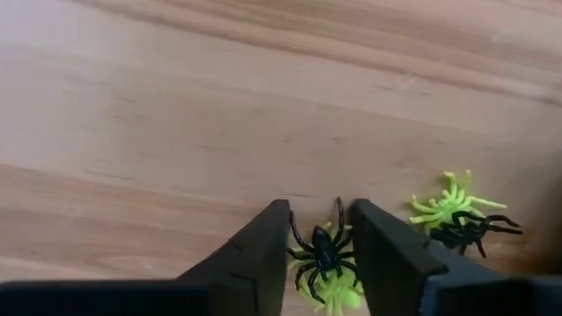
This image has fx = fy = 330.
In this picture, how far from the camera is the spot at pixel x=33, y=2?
79 millimetres.
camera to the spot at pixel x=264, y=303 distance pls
65 millimetres.
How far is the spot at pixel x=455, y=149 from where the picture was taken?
99 millimetres.
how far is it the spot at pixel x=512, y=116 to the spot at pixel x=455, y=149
19 millimetres.
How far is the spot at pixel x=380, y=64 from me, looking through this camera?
87 millimetres.
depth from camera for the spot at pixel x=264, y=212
92 millimetres.
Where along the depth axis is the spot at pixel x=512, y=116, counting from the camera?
95 millimetres.
